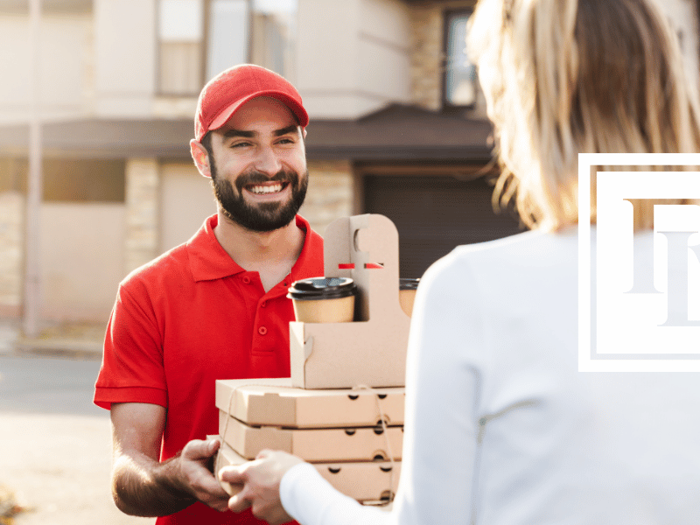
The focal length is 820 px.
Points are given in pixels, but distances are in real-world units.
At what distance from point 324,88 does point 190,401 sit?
14499 millimetres

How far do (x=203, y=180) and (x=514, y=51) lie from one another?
51.1 feet

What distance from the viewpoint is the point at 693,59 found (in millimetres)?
19040

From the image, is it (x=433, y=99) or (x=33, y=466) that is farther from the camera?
(x=433, y=99)

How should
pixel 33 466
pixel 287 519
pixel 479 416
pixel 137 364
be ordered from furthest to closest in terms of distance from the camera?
pixel 33 466 > pixel 137 364 > pixel 287 519 > pixel 479 416

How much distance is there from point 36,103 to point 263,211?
14377 millimetres

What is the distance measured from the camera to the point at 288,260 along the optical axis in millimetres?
2789

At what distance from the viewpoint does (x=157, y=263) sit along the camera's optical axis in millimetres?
2627

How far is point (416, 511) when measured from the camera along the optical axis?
1.39 meters

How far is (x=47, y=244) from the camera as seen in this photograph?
58.6 ft

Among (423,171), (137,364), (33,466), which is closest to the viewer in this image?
(137,364)

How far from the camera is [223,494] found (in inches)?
79.5

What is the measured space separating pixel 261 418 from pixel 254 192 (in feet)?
3.10

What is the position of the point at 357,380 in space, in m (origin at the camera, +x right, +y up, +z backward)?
(0.02, -0.30, -2.06)

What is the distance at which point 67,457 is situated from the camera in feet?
24.4

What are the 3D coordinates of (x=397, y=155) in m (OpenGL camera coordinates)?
(0.89, 2.00, -15.33)

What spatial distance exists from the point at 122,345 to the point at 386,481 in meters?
0.97

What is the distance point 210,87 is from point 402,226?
555 inches

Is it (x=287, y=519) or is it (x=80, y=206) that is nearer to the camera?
(x=287, y=519)

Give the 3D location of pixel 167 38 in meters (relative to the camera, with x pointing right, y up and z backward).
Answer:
(-3.83, 4.69, -17.20)

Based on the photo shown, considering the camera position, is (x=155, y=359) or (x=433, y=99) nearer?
(x=155, y=359)

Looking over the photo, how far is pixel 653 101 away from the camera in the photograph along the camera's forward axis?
1370mm

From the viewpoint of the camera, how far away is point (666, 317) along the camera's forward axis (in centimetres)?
138
